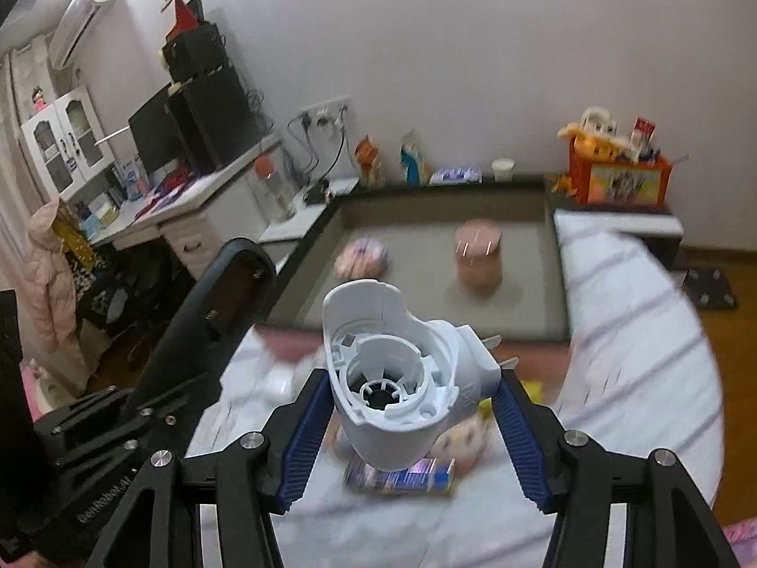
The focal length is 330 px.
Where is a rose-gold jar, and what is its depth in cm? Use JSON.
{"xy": [477, 237], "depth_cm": 30.0}
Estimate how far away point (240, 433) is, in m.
0.261
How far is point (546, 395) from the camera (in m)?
0.234
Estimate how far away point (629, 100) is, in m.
0.809
